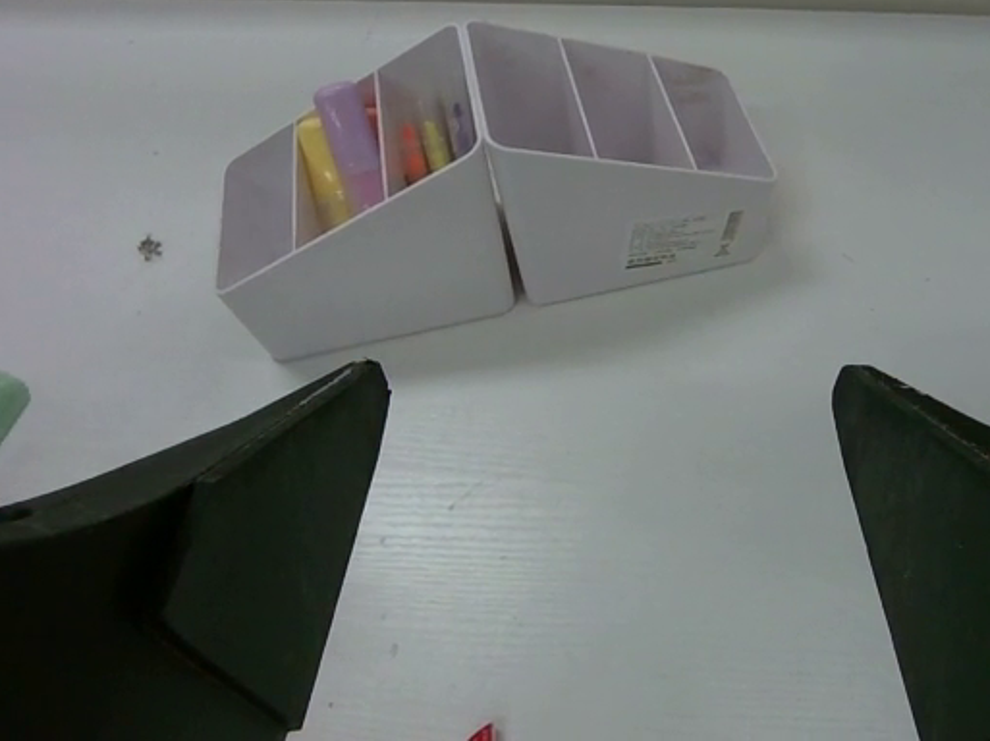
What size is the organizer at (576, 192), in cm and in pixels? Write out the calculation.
Real size ≈ 13.4 cm
Edge pixels: (607, 46), (654, 281)
Size in the image = sqrt((654 - 607)^2 + (281 - 46)^2) = 240 px
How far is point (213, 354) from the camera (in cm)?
43.1
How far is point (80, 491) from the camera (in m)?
0.086
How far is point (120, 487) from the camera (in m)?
0.086
